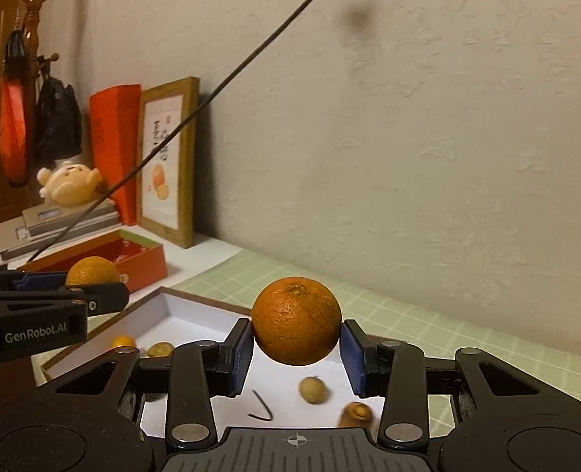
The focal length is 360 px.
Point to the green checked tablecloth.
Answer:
(519, 361)

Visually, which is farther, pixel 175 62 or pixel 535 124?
pixel 175 62

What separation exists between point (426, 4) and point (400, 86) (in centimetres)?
11.9

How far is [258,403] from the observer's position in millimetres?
332

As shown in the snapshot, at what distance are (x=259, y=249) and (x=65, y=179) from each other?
588 mm

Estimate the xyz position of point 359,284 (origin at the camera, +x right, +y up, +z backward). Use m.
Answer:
(0.109, -0.077, -0.573)

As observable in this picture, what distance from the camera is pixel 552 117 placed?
0.315 m

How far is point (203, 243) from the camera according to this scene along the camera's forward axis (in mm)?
749

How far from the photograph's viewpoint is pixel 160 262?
1.942 ft

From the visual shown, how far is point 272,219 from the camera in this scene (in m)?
0.663

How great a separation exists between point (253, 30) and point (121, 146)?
46.4 cm

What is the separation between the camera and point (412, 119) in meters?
0.436

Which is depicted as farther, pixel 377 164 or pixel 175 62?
pixel 175 62

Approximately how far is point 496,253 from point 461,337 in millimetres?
114

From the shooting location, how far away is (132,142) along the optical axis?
845 mm

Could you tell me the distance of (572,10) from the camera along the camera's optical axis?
24.9 centimetres

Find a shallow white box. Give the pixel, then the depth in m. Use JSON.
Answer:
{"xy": [181, 308], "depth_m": 0.471}

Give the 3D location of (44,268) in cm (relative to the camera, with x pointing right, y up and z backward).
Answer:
(-45.6, -5.8, -56.3)

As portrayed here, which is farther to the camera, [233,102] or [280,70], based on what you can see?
[233,102]
